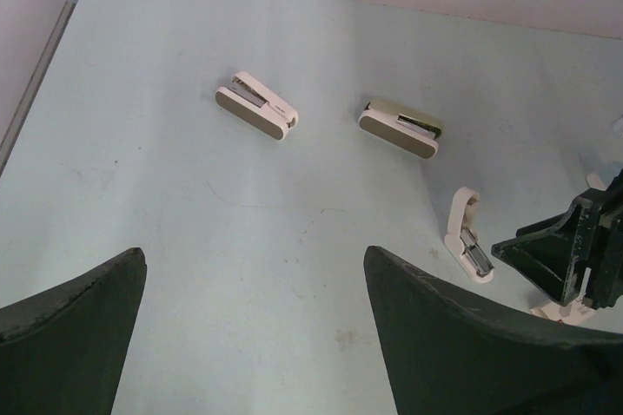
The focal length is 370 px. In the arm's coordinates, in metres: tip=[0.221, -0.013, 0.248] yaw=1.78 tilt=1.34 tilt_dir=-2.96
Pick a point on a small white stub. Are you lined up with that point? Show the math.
Small white stub: pixel (576, 314)
Where the gripper would land, going straight down: (236, 335)
Offset right in the image ~ 0.363 m
Offset up in the image ~ 0.020 m
Image right, in the arm's axes = (cos(yaw), sin(yaw)) = (cos(1.78), sin(1.78)) = (-0.208, 0.978)
Image up, in the arm's axes = (-sin(yaw), cos(yaw)) = (-0.978, -0.208)
Move = offset right * image right + offset up * image up = 0.363 * (-0.208, 0.978) + 0.020 * (-0.978, -0.208) = (-0.095, 0.351) m
New position = tip + move = (0.221, -0.013) + (-0.095, 0.351) = (0.126, 0.338) m
Distance to move = sqrt((-0.095)**2 + 0.351**2) = 0.364 m
Lined up (within 0.02 m)? 0.364 >= 0.02, so no
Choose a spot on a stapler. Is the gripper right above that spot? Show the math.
Stapler: pixel (246, 99)
Where the gripper would land, going straight down: (236, 335)
Offset right in the image ~ 0.006 m
Offset up in the image ~ 0.279 m
Image right, in the arm's axes = (cos(yaw), sin(yaw)) = (cos(1.78), sin(1.78)) = (-0.208, 0.978)
Image up, in the arm's axes = (-sin(yaw), cos(yaw)) = (-0.978, -0.208)
Move = offset right * image right + offset up * image up = 0.006 * (-0.208, 0.978) + 0.279 * (-0.978, -0.208) = (-0.274, -0.052) m
New position = tip + move = (0.221, -0.013) + (-0.274, -0.052) = (-0.053, -0.065) m
Distance to move = sqrt((-0.274)**2 + (-0.052)**2) = 0.279 m
Lined up (within 0.02 m)? 0.279 >= 0.02, so no
